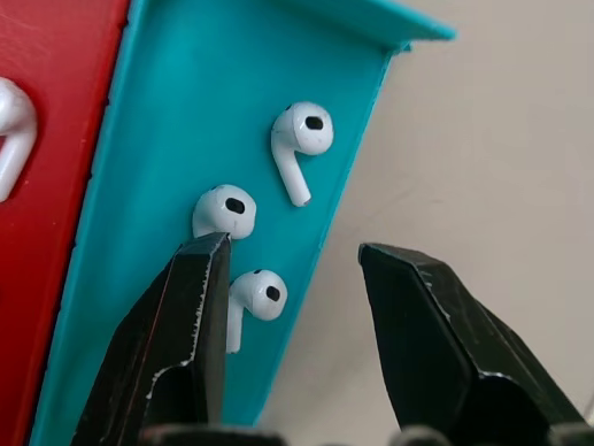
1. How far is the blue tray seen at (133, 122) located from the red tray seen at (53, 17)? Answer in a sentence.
As the crow flies, the blue tray seen at (133, 122) to the red tray seen at (53, 17) is 3 cm.
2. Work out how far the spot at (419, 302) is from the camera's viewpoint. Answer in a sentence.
The distance between the camera and the spot at (419, 302) comes out to 8 cm.
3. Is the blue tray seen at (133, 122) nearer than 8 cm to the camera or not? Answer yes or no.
No
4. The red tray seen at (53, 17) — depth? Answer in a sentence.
The photo places the red tray seen at (53, 17) at a depth of 11 cm.
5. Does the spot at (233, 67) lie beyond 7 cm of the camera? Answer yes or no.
Yes
